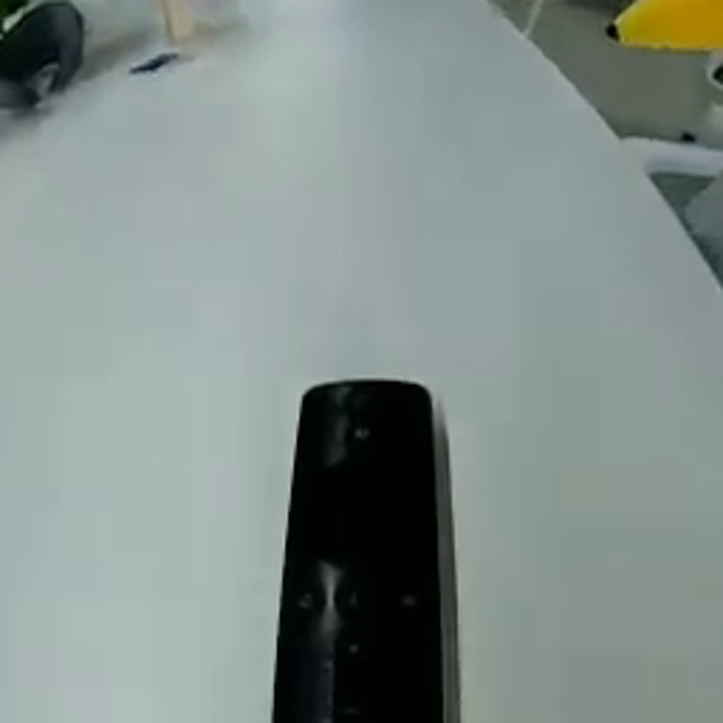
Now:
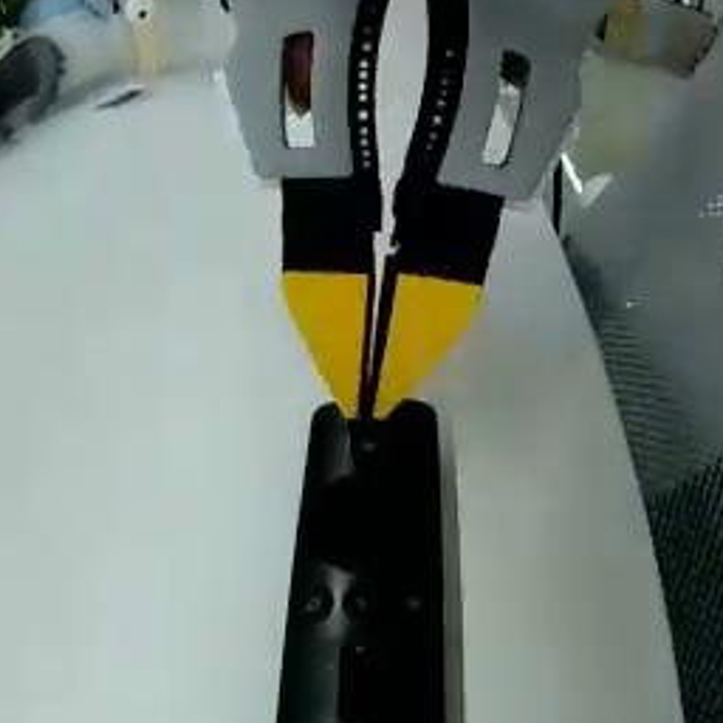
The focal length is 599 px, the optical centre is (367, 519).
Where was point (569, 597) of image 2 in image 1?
out of view
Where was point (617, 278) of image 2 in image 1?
[720, 255]
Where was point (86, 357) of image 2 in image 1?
[232, 331]
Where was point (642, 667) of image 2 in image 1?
out of view
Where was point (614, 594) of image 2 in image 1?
out of view
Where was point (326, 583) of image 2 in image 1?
moved
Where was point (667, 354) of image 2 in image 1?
out of view
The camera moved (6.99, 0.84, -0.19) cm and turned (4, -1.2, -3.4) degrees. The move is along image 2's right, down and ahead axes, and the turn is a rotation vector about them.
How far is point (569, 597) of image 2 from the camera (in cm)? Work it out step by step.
Same point in image 1: out of view, so can't triangulate
Depth by eye ~ 15.5 cm
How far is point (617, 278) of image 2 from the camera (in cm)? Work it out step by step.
Same point in image 1: (720, 255)
Lens distortion: too large to triangulate
Depth by eye ~ 23.9 cm
